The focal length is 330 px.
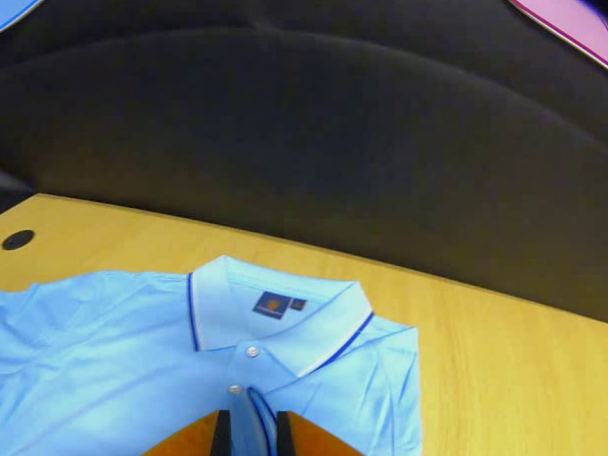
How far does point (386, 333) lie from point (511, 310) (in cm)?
18.5

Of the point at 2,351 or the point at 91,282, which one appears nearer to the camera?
the point at 2,351

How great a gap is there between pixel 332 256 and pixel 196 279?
0.156 meters

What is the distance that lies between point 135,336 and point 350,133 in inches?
10.39

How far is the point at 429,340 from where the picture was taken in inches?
10.42

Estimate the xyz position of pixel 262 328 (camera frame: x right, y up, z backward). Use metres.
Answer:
(-0.035, -0.097, -0.258)

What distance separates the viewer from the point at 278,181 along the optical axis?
314 mm

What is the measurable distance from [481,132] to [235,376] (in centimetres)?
29.3

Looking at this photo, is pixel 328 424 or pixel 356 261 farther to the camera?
pixel 356 261

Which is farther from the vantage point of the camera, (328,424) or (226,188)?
(226,188)

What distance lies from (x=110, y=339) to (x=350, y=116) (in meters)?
0.288

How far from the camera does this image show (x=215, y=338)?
23.9 cm

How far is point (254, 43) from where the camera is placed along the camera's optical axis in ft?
0.697

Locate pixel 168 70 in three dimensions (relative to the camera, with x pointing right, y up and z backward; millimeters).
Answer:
(-112, 168, -237)

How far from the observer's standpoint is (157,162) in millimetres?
326

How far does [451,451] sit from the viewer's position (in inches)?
6.27

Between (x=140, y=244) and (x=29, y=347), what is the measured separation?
19.0 centimetres

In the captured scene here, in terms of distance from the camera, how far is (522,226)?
270mm

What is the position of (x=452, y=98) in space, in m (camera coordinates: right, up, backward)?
(0.119, 0.119, -0.213)

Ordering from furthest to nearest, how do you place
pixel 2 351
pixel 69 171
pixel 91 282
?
pixel 69 171 > pixel 91 282 > pixel 2 351

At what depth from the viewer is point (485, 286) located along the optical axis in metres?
0.338

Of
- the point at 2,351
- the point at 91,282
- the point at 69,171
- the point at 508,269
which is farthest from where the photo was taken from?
the point at 69,171

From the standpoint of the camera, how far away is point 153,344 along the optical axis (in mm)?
219
